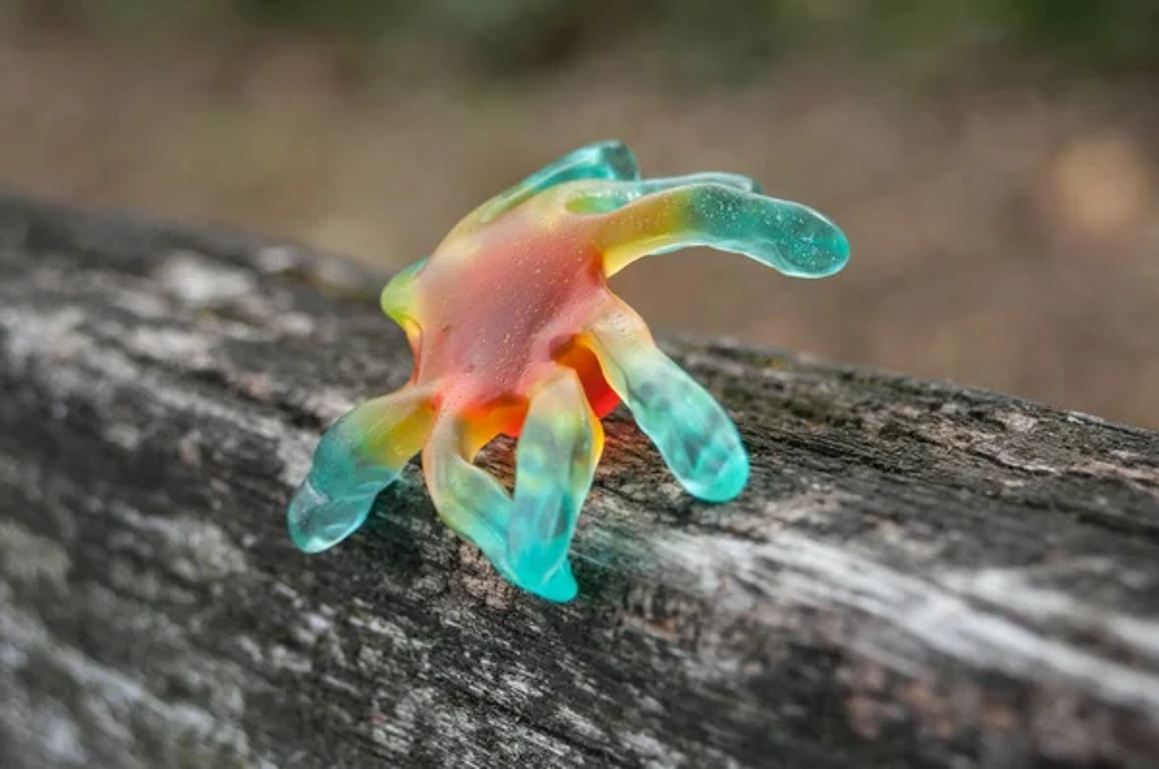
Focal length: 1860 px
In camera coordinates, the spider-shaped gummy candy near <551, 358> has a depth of 18 centimeters.
